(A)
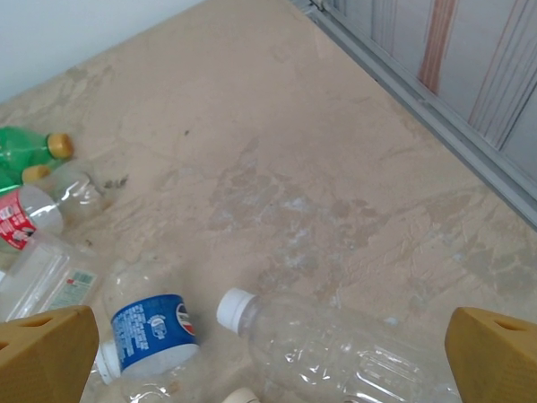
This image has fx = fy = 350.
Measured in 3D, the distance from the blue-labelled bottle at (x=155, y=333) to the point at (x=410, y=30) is 16.5 inches.
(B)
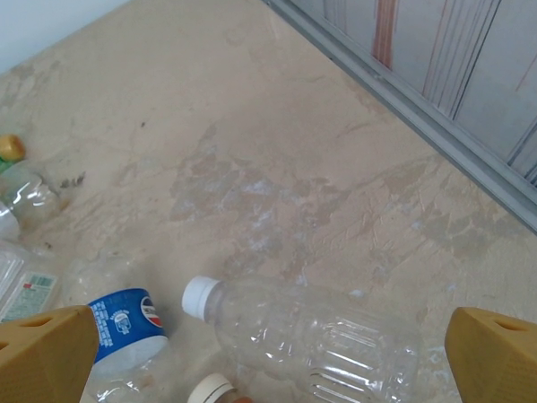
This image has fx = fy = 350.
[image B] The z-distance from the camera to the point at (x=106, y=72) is 18.3 inches.
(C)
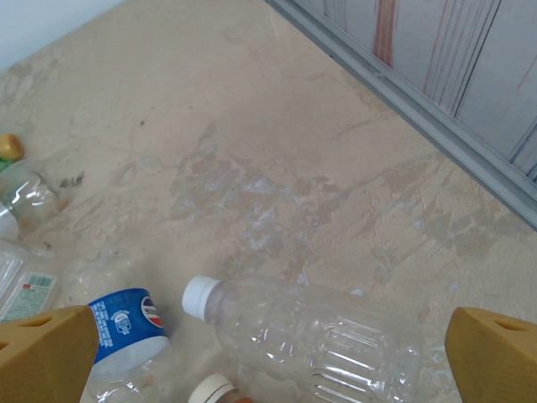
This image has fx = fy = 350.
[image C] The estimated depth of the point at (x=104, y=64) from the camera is 18.5 inches.
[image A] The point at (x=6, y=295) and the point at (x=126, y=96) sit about 11.5 inches from each other.
